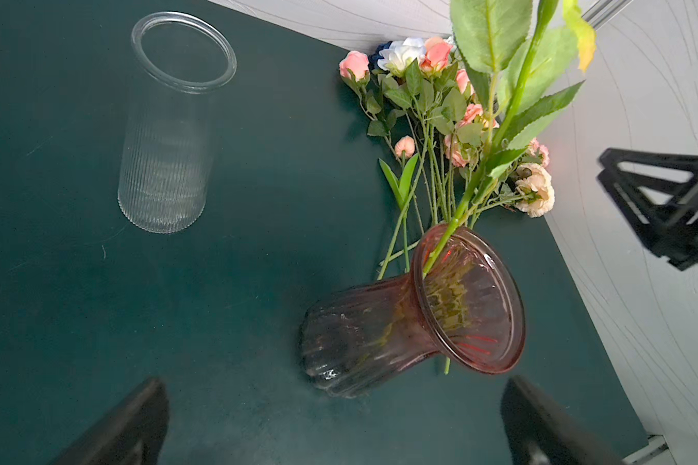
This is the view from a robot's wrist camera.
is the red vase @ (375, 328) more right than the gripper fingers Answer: Yes.
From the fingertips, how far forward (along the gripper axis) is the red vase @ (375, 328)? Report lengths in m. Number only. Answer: 0.145
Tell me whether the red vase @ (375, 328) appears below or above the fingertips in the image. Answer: Above.
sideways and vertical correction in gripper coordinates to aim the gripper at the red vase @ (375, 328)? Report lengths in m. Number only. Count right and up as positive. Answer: 0.037, -0.122
